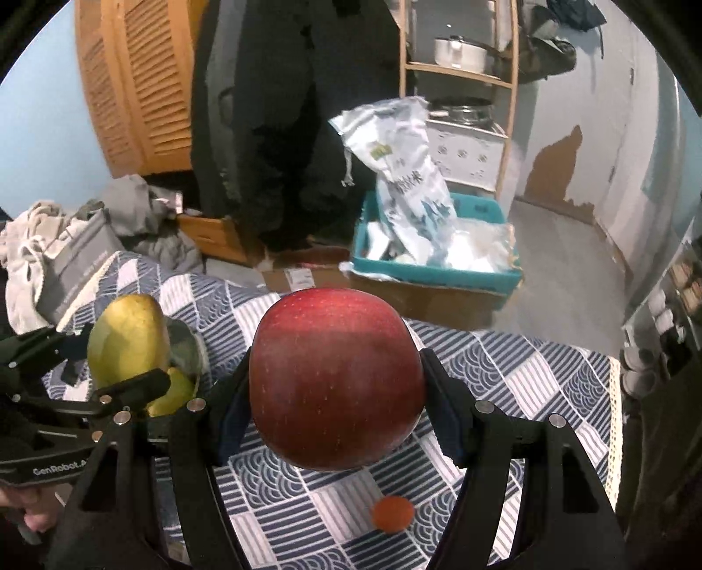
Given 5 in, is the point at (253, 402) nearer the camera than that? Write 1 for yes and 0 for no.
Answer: 1
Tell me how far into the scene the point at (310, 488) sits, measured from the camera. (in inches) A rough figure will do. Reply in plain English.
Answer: It's 10 in away.
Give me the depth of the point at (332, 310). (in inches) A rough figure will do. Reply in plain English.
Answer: The point at (332, 310) sits about 3 in away.
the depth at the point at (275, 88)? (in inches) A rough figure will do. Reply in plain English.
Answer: The point at (275, 88) sits about 17 in away.
